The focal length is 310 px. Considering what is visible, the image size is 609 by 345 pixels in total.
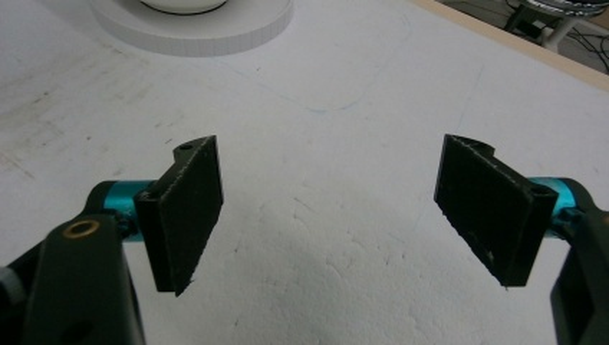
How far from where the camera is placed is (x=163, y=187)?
76 mm

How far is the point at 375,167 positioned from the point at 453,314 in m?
0.09

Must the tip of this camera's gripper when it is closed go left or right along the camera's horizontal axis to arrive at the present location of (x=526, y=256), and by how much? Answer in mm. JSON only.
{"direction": "right", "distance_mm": 46}

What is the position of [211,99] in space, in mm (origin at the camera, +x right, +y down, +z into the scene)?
(-62, -48, 209)

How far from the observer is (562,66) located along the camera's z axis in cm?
29.4

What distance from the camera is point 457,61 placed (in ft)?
0.90

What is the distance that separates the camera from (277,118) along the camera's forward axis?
0.679 ft

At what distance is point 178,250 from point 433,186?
159 millimetres

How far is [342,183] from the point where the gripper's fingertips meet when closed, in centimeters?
7.4

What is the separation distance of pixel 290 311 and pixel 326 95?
0.481ft

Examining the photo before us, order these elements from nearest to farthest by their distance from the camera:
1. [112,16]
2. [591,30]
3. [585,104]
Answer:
[112,16] → [585,104] → [591,30]

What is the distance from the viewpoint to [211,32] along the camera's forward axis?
0.23 meters

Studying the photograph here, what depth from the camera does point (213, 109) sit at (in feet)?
0.67

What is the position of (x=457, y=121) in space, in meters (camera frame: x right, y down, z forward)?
(0.112, -0.037, 0.228)

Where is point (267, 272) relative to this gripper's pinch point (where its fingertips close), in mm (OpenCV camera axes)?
(-26, 42, 38)

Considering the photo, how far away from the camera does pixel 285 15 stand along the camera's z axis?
0.26 m

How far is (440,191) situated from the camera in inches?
4.41

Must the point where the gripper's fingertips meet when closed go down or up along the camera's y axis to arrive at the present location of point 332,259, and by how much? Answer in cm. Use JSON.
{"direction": "down", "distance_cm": 3.8}

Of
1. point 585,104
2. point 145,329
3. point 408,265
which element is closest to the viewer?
point 145,329

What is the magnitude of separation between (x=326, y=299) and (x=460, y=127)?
0.521 feet

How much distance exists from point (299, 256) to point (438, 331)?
7.4cm

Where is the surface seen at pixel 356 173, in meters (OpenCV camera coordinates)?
(0.032, 0.001, 0.190)

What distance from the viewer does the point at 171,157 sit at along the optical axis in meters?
0.18

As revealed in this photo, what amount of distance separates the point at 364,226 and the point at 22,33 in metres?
0.27

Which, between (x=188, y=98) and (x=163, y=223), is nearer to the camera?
(x=163, y=223)

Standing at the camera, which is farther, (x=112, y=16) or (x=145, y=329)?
(x=112, y=16)

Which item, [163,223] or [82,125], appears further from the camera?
[82,125]
